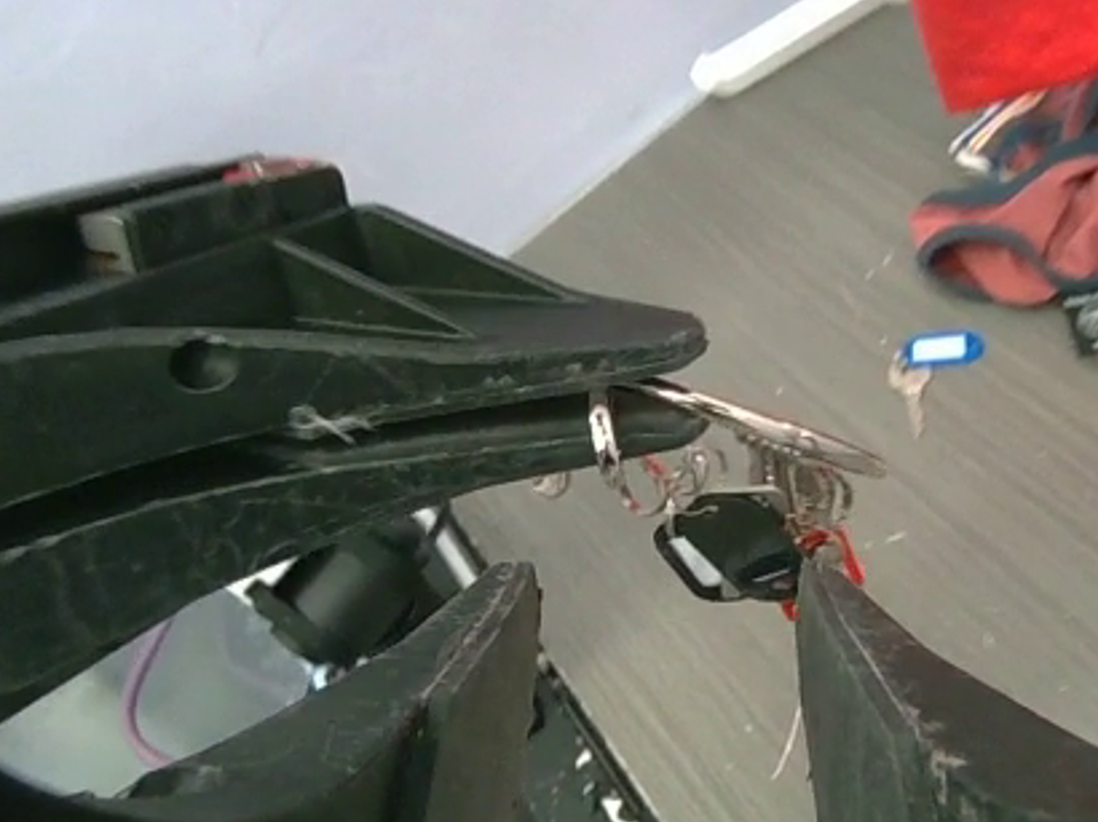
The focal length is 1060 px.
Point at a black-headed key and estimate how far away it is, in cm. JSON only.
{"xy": [732, 544], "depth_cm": 25.0}
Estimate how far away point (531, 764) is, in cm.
60.6
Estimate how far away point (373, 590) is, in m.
0.549
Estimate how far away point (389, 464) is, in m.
0.168
